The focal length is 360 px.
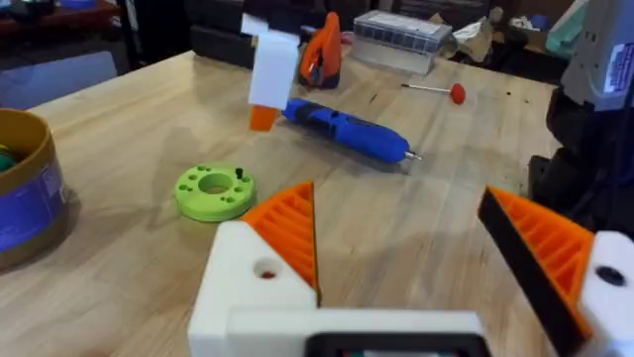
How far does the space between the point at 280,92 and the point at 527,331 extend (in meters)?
0.31

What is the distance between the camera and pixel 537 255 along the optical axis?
0.16 meters

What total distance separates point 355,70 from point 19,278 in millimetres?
674

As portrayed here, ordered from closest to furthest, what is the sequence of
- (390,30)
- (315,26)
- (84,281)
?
1. (315,26)
2. (84,281)
3. (390,30)

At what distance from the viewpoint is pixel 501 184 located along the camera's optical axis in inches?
19.65

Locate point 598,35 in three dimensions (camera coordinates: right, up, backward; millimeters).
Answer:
(255, 131, -323)

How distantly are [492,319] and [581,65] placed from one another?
0.26 metres

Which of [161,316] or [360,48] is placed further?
[360,48]

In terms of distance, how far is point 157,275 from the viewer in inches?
13.06

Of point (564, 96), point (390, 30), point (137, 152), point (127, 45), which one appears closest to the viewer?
point (564, 96)

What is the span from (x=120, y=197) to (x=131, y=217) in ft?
0.13

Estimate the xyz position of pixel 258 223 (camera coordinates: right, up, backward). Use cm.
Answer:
(-2.5, -1.8, -16.0)

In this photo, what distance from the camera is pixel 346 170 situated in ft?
1.61

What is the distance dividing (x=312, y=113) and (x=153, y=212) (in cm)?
26.6

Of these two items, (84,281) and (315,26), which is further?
(84,281)

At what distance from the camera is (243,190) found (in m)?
0.41

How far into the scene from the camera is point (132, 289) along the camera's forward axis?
0.32 meters

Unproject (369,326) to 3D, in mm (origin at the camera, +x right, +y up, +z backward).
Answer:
(15, -40, -100)

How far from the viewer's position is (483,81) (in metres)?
0.81

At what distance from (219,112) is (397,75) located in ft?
1.36

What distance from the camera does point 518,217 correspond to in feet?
0.57

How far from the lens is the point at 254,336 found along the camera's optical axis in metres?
0.10

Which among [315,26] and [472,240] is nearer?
[315,26]
